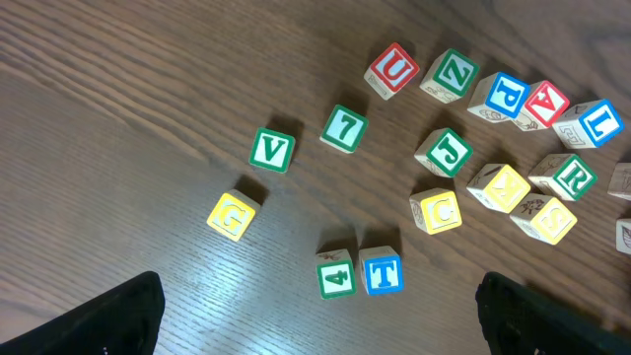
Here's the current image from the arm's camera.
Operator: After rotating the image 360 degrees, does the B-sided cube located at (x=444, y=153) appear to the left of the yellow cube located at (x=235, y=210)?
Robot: No.
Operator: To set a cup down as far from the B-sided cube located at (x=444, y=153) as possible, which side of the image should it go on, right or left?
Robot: Left.
